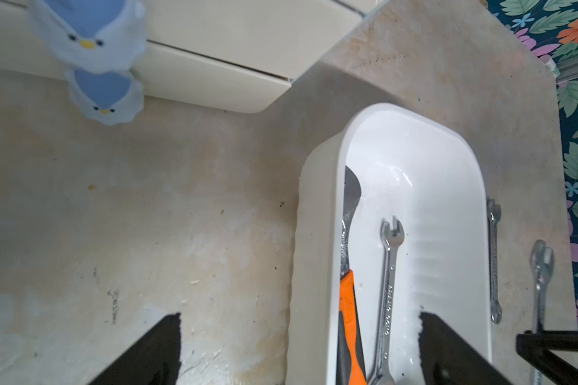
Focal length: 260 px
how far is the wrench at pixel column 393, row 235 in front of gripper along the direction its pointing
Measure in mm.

133

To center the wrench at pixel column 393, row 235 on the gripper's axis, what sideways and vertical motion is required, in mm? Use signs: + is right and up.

(81, -66)

